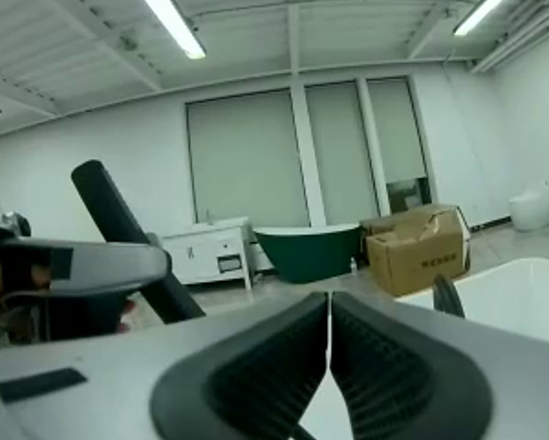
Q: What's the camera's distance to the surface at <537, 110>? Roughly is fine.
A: Its depth is about 257cm.
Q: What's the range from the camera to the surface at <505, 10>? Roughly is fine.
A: Around 203cm.
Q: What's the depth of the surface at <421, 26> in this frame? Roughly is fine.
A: Close to 262cm.
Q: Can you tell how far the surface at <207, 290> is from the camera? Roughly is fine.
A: Maybe 348cm.
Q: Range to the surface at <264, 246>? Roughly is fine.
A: 338cm or so.
